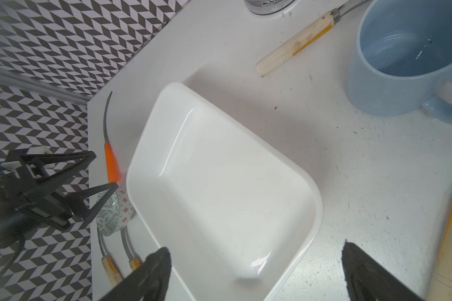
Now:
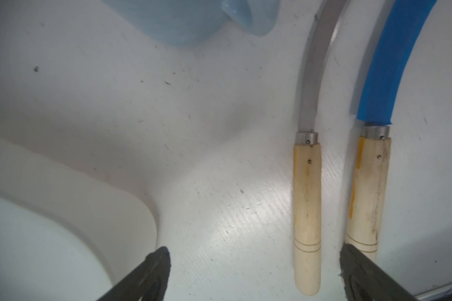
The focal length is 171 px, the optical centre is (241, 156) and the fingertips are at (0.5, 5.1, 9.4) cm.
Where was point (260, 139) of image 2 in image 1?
[419, 185]
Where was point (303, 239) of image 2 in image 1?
[449, 275]
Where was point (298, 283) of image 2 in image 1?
out of view
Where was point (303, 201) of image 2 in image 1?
out of view
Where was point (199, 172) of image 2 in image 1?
[355, 192]
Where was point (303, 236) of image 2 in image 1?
[450, 272]
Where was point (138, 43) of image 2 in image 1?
[345, 108]
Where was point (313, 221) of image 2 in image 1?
out of view
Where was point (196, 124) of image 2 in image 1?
[366, 161]
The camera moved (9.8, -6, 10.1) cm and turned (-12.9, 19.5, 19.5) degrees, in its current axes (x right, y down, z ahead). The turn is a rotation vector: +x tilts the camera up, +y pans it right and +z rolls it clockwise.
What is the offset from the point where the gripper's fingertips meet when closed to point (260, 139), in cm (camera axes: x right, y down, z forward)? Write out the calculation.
In image 1: (419, 185)
Lens distortion: small
Without the rotation = (419, 185) rotated by (12.9, -19.5, -19.5) degrees = (324, 105)
Parallax in x = 324 - 260 = 64 px
Pixels from centre = 324 - 241 = 83 px
Depth = (focal length * move right - pixels from centre * move ahead) / parallax = (171 * 9.8 - 83 * 10.1) / 64 = (1675.8 - 838.3) / 64 = 837.5 / 64 = 13.1 cm
Right of the camera = (x - centre x) * depth / focal length = (260 - 241) * 13.1 / 171 = 1.5 cm
Down from the camera = (y - centre y) * depth / focal length = (139 - 156) * 13.1 / 171 = -1.3 cm
Offset = (right, down, depth) - fingertips = (1.5, -1.3, 13.1) - (0.5, 5.1, 9.4) = (1.0, -6.4, 3.7) cm
Between the fingers? no
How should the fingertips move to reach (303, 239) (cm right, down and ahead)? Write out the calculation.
In image 1: (449, 275)
Lens distortion: small
Without the rotation = (449, 275) rotated by (12.9, -19.5, -19.5) degrees = (349, 161)
Parallax in y = 161 - 239 = -78 px
Pixels from centre = 161 - 156 = 5 px
Depth = (focal length * move down - pixels from centre * move ahead) / parallax = (171 * (-6) - 5 * 10.1) / (-78) = (-1026 - 50.5) / (-78) = -1076.5 / (-78) = 13.8 cm
Right of the camera ≈ 5.0 cm
Down from the camera ≈ 6.2 cm
Offset = (right, down, depth) - fingertips = (5.0, 6.2, 13.8) - (0.5, 5.1, 9.4) = (4.5, 1.1, 4.4) cm
Between the fingers? no
